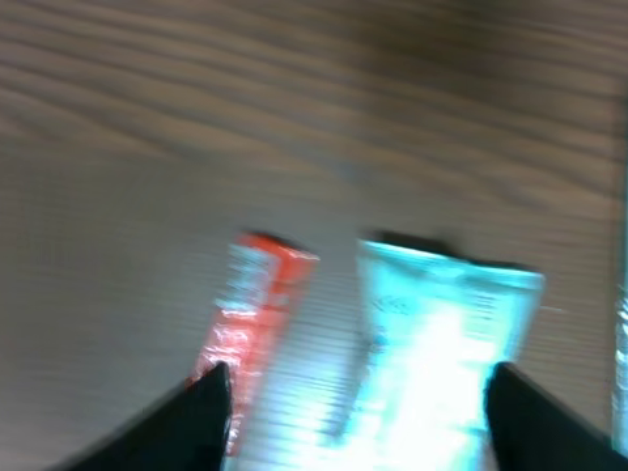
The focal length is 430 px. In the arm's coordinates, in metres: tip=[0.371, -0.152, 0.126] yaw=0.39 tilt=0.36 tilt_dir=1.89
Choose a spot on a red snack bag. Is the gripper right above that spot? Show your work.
Red snack bag: at (271, 266)
Where the gripper would land: (346, 274)
Offset right in the image ~ -0.039 m
Offset up in the image ~ 0.005 m
Image right, in the arm's axes = (cos(yaw), sin(yaw)) = (cos(0.39), sin(0.39)) = (0.925, 0.380)
Image up, in the arm's axes = (-sin(yaw), cos(yaw)) = (-0.380, 0.925)
Move = offset right * image right + offset up * image up = -0.039 * (0.925, 0.380) + 0.005 * (-0.380, 0.925) = (-0.038, -0.010) m
Goal = tip + move = (0.371, -0.152) + (-0.038, -0.010) = (0.333, -0.162) m
Distance to move = sqrt((-0.038)**2 + (-0.010)**2) = 0.039 m
Lined up (within 0.02 m)? 0.039 >= 0.02, so no
